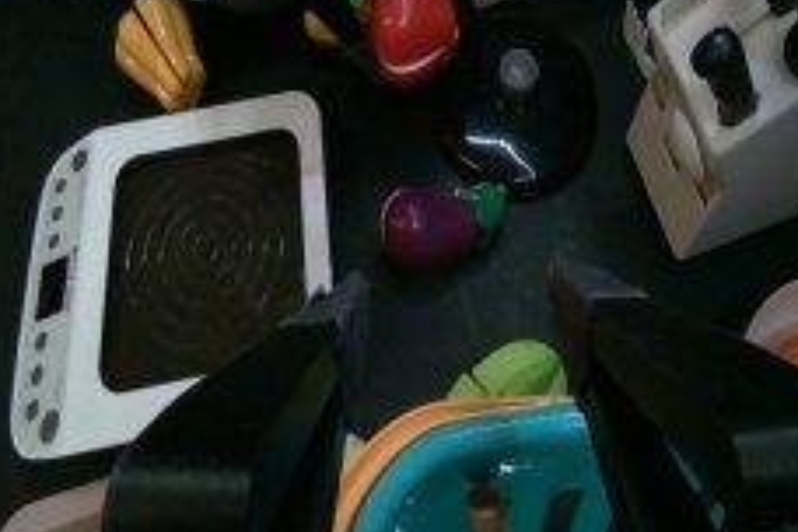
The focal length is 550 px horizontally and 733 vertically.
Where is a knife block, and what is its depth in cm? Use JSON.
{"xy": [771, 155], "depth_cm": 27.2}
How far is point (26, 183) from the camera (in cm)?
38.9
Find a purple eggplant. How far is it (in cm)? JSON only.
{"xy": [432, 222], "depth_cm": 32.4}
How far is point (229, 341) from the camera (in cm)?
30.6
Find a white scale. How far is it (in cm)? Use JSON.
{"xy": [180, 253], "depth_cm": 32.7}
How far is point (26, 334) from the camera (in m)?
0.320
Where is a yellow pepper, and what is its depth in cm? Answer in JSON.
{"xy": [159, 36], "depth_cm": 38.2}
